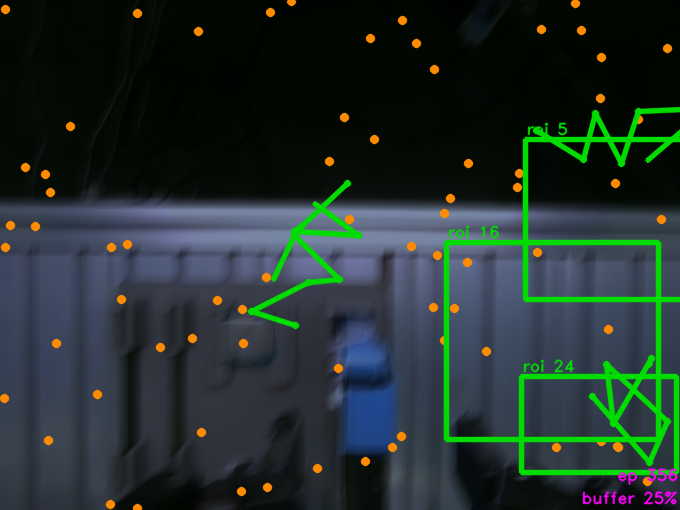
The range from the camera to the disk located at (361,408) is 0.170m.
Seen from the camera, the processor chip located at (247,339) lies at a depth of 0.308m.
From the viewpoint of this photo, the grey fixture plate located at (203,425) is 0.321m away.
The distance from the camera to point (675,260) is 0.330m.
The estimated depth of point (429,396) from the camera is 0.330m.
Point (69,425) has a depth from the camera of 0.328m.
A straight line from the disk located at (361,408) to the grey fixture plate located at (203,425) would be 0.200m long.
